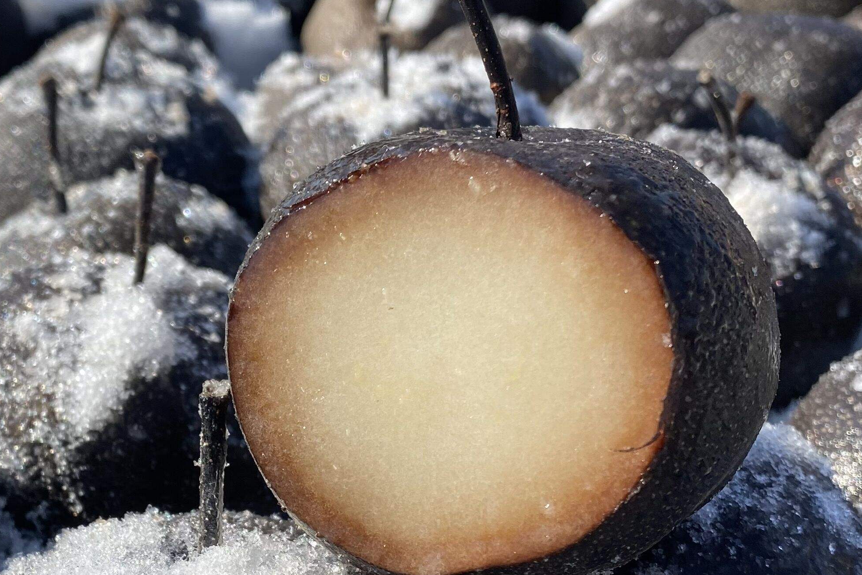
1. Depth of the cut pear half from the viewer? A rough figure will do. Answer in a sentence.
The distance from the camera to the cut pear half is 21 centimeters.
2. How far is the pear stem at [484, 41] from me, looking through this camera? A rough figure will do. Answer in a sentence.
Looking through the camera, the pear stem at [484, 41] is about 23 centimeters away.
3. What is the distance between the camera and pixel [450, 492]? A rough figure will do. Answer in a sentence.
Relative to the camera, pixel [450, 492] sits at a depth of 21 centimeters.
4. Please compute the straight-line distance between pixel [306, 456] and the pear stem at [484, 41]. A rough figure will do. Answer in a sentence.
The distance from pixel [306, 456] to the pear stem at [484, 41] is 6 centimeters.
5. depth of pixel [428, 547]
A rough figure will do. Answer in a sentence.
The estimated depth of pixel [428, 547] from the camera is 22 centimeters.
6. Check: pixel [306, 456] nearer than 14 centimeters to camera? Reply YES or NO.
NO
